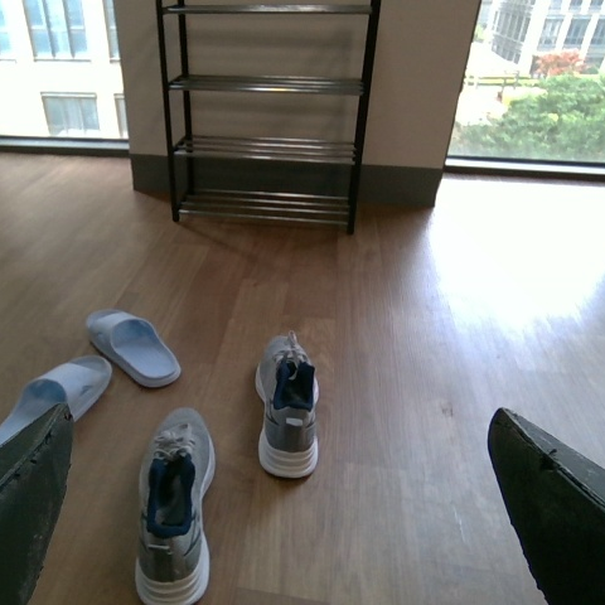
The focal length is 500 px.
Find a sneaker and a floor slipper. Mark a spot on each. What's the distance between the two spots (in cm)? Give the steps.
Sneaker: at (285, 371), depth ≈ 67.7 cm
Floor slipper: at (122, 337), depth ≈ 91.5 cm
Gap across the image ≈ 27.6 cm
Depth gap = 91.5 - 67.7 = 23.8 cm
Total distance = sqrt(gap across the image^2 + depth gap^2) = sqrt(27.6^2 + 23.8^2) = 36.4 cm
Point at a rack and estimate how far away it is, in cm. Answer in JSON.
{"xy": [195, 198], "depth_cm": 160.7}
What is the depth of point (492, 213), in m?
1.51
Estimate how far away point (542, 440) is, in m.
0.09
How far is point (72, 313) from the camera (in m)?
1.06
